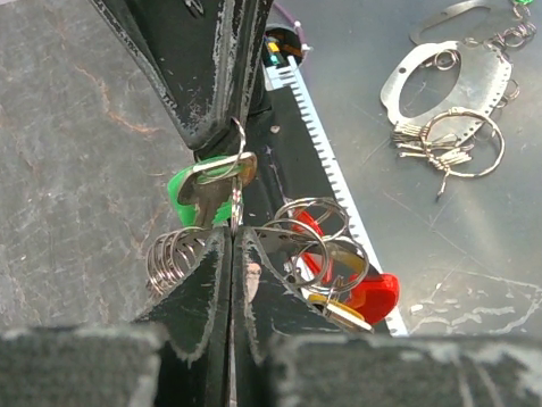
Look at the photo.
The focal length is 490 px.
To drag the metal plate @ column 477, row 90 toward the centre of the photo, which way should it be pulled, left or right?
Answer: left
If the metal plate @ column 477, row 90 were nudged toward the picture's centre line, which way would it travel, left or right?
Answer: left
